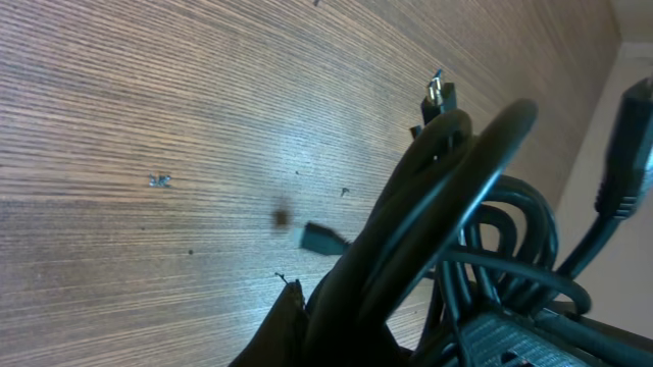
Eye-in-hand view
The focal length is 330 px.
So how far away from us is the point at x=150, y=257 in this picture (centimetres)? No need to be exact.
19 centimetres
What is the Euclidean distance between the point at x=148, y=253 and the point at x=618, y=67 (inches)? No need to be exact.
35 inches
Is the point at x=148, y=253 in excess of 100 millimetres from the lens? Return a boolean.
true
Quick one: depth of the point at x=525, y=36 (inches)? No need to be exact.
16 inches
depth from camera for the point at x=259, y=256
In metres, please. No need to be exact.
0.24 metres
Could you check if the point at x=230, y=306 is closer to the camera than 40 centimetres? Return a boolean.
true
